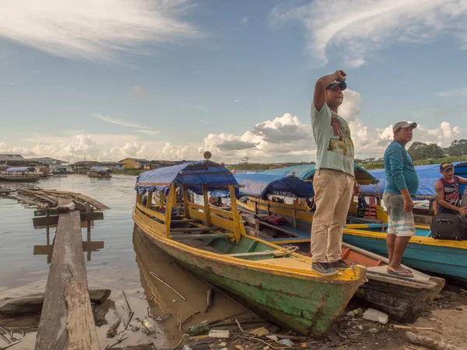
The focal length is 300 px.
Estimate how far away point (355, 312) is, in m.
4.859
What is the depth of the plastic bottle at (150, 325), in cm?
499.0
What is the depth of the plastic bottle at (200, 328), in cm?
464.1
